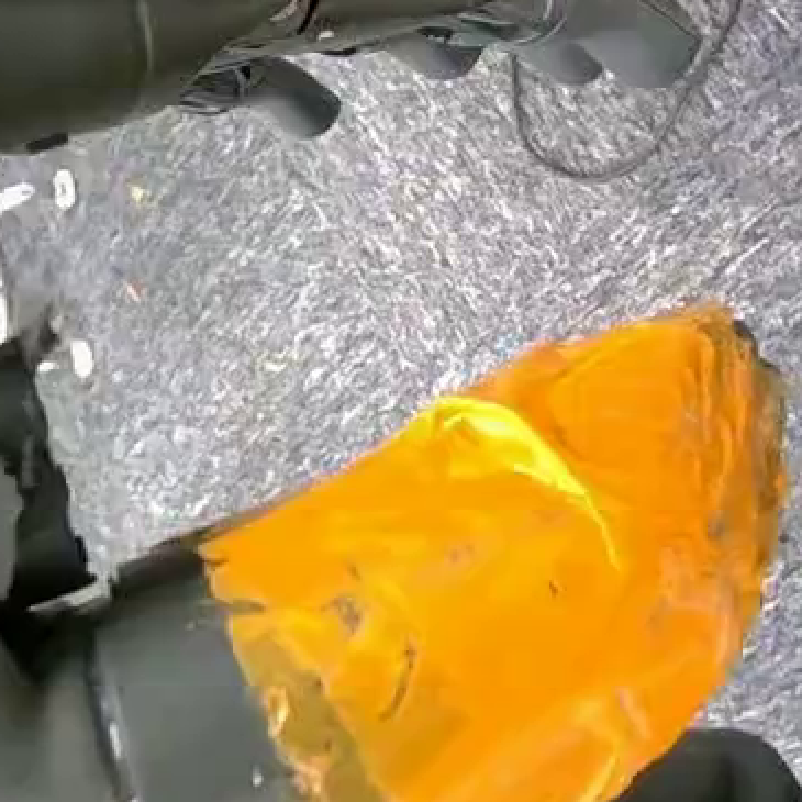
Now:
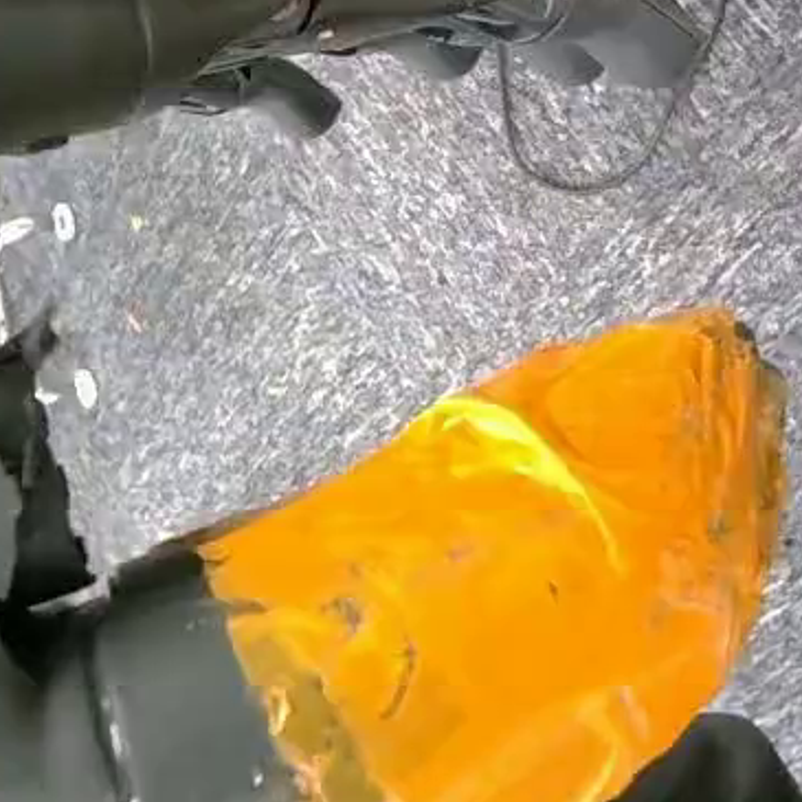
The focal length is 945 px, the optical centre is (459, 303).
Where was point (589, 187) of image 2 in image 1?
[597, 175]
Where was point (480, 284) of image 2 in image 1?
[482, 268]
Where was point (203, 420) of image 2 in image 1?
[199, 393]
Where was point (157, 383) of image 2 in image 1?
[154, 354]
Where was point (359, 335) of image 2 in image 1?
[358, 313]
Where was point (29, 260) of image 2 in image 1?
[28, 227]
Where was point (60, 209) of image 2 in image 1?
[61, 176]
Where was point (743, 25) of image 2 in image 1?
[760, 16]
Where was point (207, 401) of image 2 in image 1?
[204, 374]
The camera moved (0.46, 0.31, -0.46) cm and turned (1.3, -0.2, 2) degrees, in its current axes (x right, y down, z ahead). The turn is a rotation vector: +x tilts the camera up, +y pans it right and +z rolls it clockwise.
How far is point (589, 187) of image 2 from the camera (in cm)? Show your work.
In image 1: (597, 175)
Lens distortion: small
Without the rotation = (597, 175) rotated by (-1.3, 0.2, -2) degrees = (596, 192)
Disparity in x = 596 − 589 = 7 px, too small to triangulate
Estimated depth ≈ 68.4 cm
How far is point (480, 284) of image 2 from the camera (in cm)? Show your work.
In image 1: (482, 268)
Lens distortion: small
Without the rotation = (482, 268) rotated by (-1.3, 0.2, -2) degrees = (484, 289)
Disparity in y = 289 − 284 = 5 px, too small to triangulate
Estimated depth ≈ 75.9 cm
